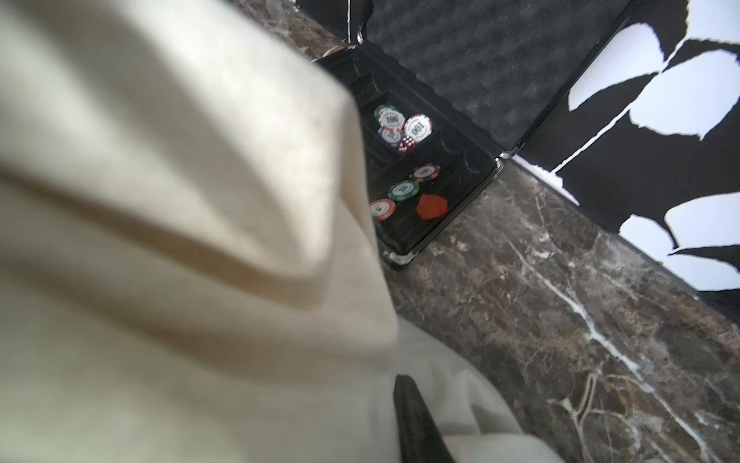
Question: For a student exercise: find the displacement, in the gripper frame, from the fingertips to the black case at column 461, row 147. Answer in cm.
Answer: Move 12.9 centimetres to the right, 3.3 centimetres up and 31.4 centimetres forward.

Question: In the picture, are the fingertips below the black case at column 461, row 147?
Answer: Yes.

